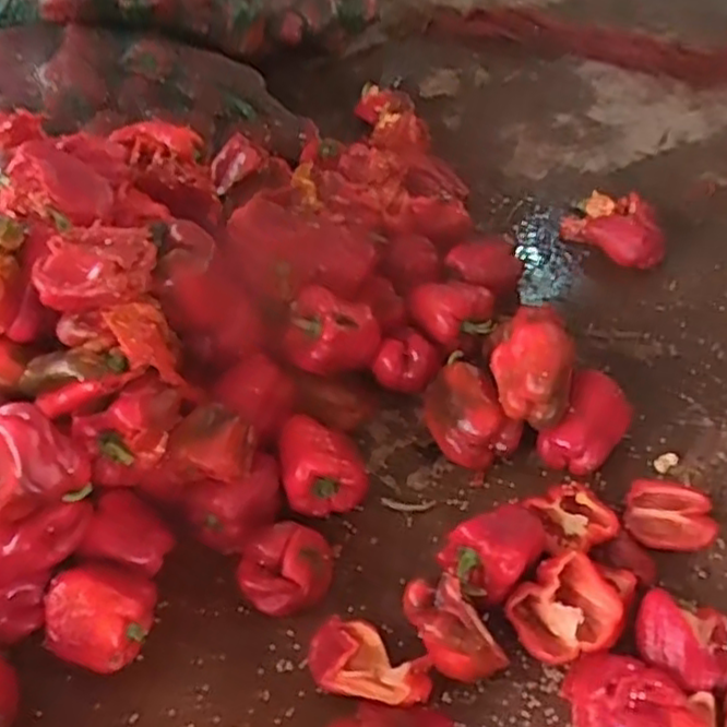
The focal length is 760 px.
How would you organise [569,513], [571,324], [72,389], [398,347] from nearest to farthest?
[72,389], [569,513], [398,347], [571,324]

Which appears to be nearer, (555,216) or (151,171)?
(151,171)

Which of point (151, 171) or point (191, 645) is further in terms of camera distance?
point (151, 171)

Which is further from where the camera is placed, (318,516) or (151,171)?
(151,171)

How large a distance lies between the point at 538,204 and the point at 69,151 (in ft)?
2.27

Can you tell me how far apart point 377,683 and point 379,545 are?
165mm

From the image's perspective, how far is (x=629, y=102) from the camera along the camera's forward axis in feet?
4.39

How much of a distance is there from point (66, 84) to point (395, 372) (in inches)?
24.84

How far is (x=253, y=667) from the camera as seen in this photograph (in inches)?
29.15

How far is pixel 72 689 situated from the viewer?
2.413ft

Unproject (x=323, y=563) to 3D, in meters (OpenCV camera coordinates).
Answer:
(-0.041, 0.204, 0.778)

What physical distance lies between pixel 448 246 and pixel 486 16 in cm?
54.0

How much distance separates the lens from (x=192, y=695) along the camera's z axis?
2.386ft

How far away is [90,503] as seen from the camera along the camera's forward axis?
29.91 inches

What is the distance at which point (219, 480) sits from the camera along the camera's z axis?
0.77 m

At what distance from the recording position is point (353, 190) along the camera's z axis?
1.00 m

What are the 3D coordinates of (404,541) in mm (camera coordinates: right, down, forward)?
(45, 194, 829)

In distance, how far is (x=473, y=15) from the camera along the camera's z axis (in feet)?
4.21

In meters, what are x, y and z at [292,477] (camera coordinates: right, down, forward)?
(-0.075, 0.119, 0.798)

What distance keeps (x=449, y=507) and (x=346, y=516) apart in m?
0.12

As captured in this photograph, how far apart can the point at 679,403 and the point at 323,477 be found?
0.45m

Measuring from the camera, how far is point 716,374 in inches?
37.86

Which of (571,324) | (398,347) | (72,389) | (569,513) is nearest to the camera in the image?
(72,389)
